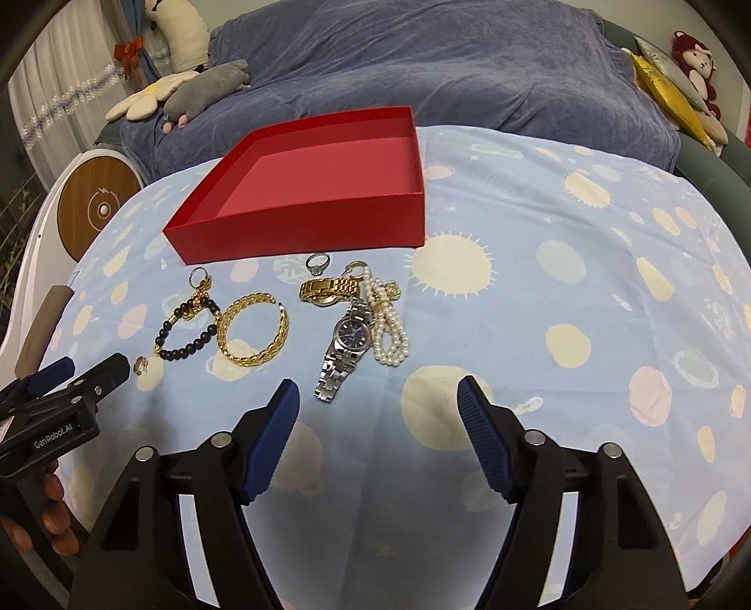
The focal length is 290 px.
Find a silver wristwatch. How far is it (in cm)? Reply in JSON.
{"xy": [353, 337], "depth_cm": 17.5}
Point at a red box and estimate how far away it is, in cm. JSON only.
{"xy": [327, 183], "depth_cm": 30.3}
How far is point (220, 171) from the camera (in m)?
0.295
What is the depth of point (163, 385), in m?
0.174
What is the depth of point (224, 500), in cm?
5.0
